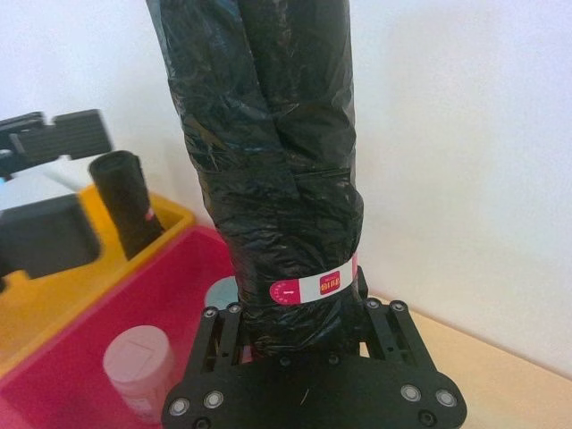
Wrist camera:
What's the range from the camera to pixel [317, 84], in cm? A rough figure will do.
9 centimeters.
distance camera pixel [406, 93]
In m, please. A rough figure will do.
0.22 meters.
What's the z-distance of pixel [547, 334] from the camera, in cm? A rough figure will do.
26 centimeters.
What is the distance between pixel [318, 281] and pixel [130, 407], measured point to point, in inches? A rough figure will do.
10 inches.
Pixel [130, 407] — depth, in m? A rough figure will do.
0.29 meters.
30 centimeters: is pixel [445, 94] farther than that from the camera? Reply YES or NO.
NO.
